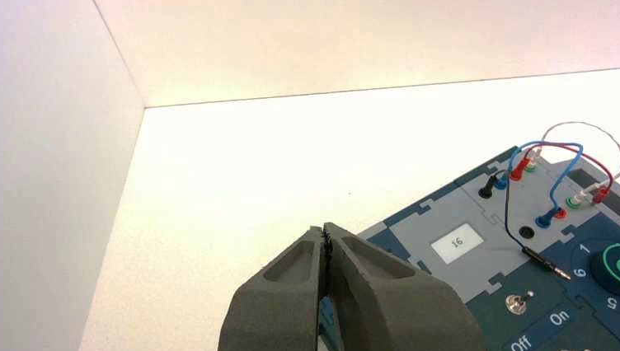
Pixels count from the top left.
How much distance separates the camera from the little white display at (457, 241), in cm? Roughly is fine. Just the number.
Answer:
37
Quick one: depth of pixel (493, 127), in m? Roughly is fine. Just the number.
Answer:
0.56
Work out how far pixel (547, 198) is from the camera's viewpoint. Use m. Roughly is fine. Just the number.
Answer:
0.39
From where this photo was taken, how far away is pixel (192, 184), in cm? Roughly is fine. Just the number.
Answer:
53
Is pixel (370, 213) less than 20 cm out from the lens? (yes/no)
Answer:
no
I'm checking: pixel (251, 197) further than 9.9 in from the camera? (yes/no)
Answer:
yes
